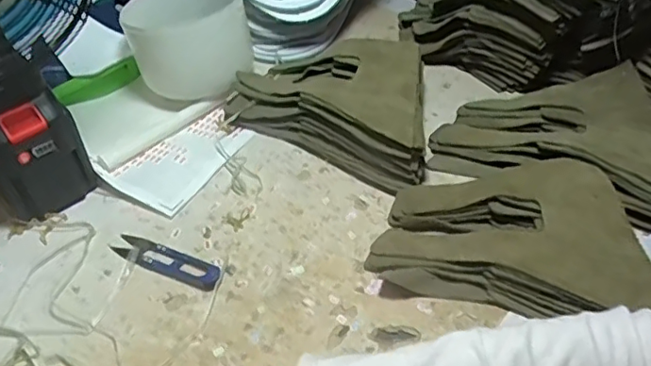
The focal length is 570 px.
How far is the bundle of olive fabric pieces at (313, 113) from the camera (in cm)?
56.5
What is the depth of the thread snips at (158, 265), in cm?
46.5
